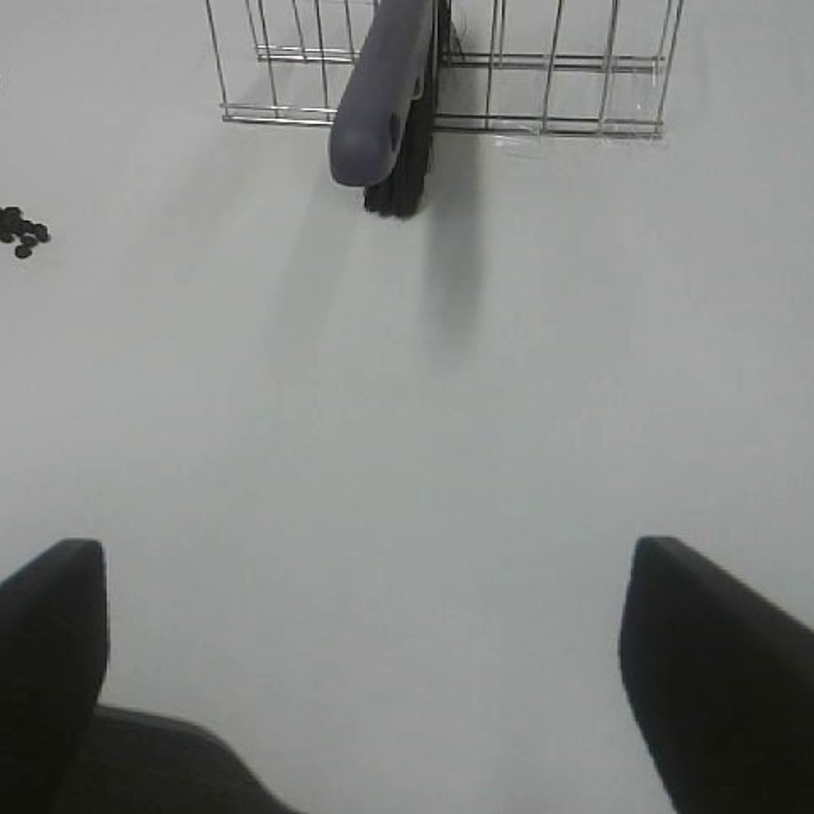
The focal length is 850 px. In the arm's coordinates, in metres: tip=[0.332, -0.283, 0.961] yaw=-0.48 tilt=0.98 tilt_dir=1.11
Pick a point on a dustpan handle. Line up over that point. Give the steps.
Dustpan handle: at (389, 72)
Spot straight below the gripper: below the picture
Error right in the picture ≈ 0.014 m
Error up in the picture ≈ 0.280 m
Picture right, in the arm's axes = (cos(yaw), sin(yaw)) = (cos(-0.48), sin(-0.48)) = (0.887, -0.462)
Picture up, in the arm's axes = (-sin(yaw), cos(yaw)) = (0.462, 0.887)
Move = error right × picture right + error up × picture up = 0.014 × (0.887, -0.462) + 0.280 × (0.462, 0.887) = (0.142, 0.242) m
Target = tip + move = (0.332, -0.283) + (0.142, 0.242) = (0.474, -0.041) m
Length of the move = √(0.142² + 0.242²) = 0.281 m
Lined up before moving (within 0.02 m)? 0.281 ≥ 0.02, so no
